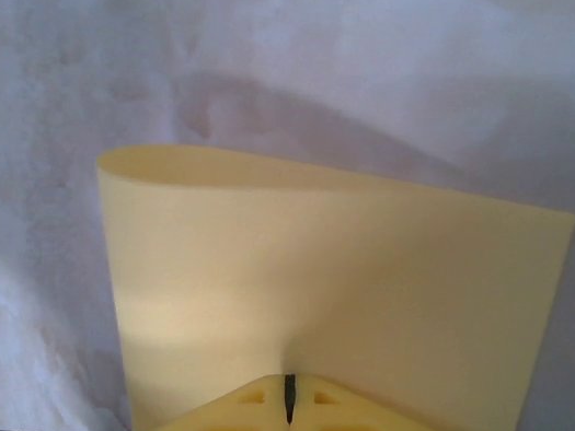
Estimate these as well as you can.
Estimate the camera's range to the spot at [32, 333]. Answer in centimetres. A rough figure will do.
20 centimeters
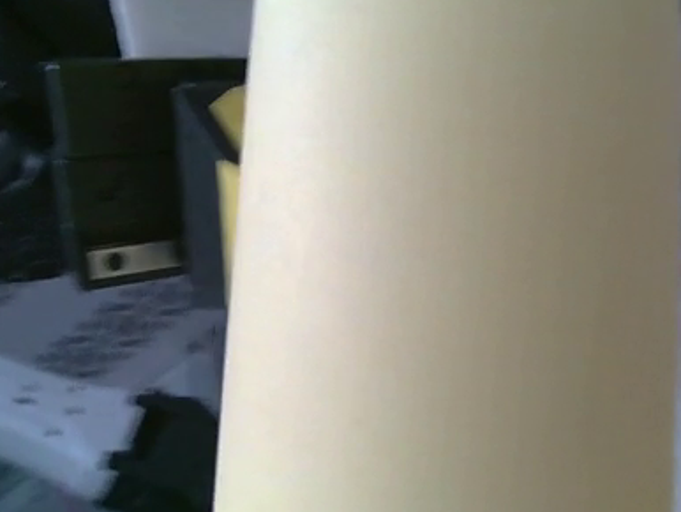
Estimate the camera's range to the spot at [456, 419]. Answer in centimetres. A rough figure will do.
6 centimeters
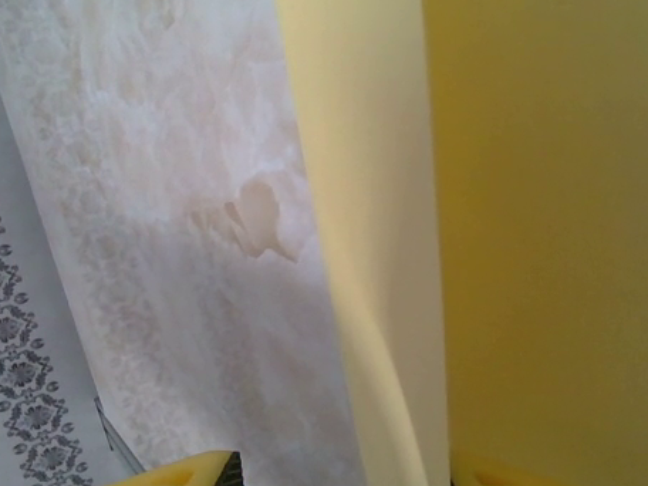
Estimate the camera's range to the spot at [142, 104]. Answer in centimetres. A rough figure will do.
25 centimeters
